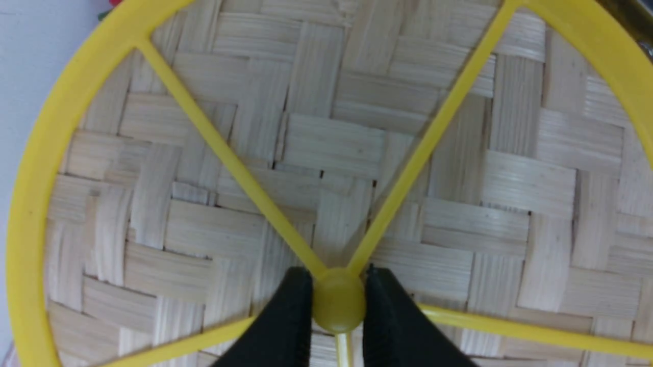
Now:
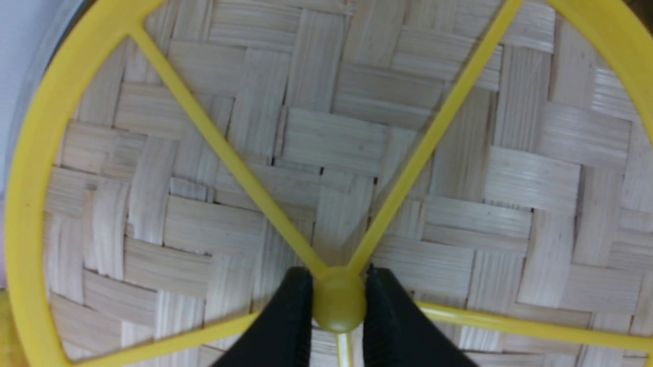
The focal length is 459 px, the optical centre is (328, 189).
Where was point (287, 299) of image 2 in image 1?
on the gripper
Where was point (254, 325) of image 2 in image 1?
on the gripper
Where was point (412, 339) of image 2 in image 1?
on the gripper
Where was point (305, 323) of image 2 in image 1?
on the gripper
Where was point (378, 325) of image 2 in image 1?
on the gripper
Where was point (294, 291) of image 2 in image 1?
on the gripper
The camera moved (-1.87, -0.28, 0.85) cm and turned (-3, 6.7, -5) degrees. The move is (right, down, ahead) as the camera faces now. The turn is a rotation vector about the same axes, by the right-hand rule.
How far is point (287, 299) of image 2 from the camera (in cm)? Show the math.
Same point in image 1: it moves with the camera, so can't triangulate
Depth ~ 9.6 cm
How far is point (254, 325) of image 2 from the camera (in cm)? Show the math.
Same point in image 1: it moves with the camera, so can't triangulate
Depth ~ 8.6 cm
